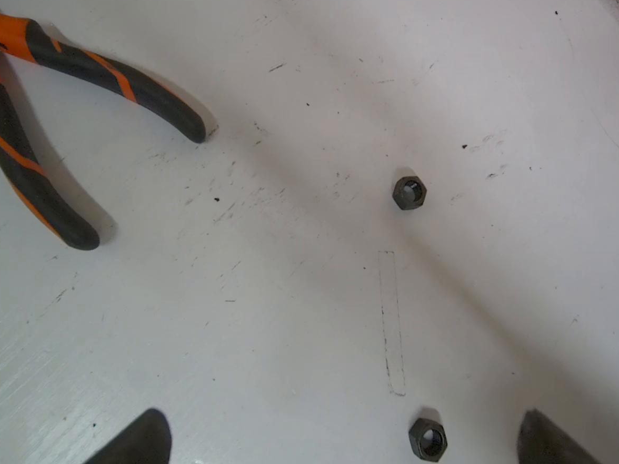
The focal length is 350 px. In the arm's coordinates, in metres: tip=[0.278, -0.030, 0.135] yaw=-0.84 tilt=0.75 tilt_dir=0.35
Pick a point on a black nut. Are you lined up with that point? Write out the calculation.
Black nut: pixel (428, 441)
Going straight down, the gripper lands at: (272, 369)
Error right in the image ~ 0.100 m
Error up in the image ~ -0.046 m
Image right, in the arm's axes = (cos(yaw), sin(yaw)) = (cos(-0.84), sin(-0.84)) = (0.667, -0.745)
Image up, in the arm's axes = (-sin(yaw), cos(yaw)) = (0.745, 0.667)
Move = error right * image right + error up * image up = 0.100 * (0.667, -0.745) + (-0.046) * (0.745, 0.667) = (0.032, -0.105) m
Target = tip + move = (0.278, -0.030) + (0.032, -0.105) = (0.310, -0.135) m
Length of the move = sqrt(0.032**2 + (-0.105)**2) = 0.110 m
Lined up (within 0.02 m)? 0.110 >= 0.02, so no
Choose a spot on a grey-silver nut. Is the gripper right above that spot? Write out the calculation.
Grey-silver nut: pixel (411, 191)
Going straight down, the gripper lands at: (272, 369)
Error right in the image ~ 0.092 m
Error up in the image ~ 0.110 m
Image right, in the arm's axes = (cos(yaw), sin(yaw)) = (cos(-0.84), sin(-0.84)) = (0.667, -0.745)
Image up, in the arm's axes = (-sin(yaw), cos(yaw)) = (0.745, 0.667)
Move = error right * image right + error up * image up = 0.092 * (0.667, -0.745) + 0.110 * (0.745, 0.667) = (0.143, 0.005) m
Target = tip + move = (0.278, -0.030) + (0.143, 0.005) = (0.421, -0.025) m
Length of the move = sqrt(0.143**2 + 0.005**2) = 0.143 m
Lined up (within 0.02 m)? 0.143 >= 0.02, so no
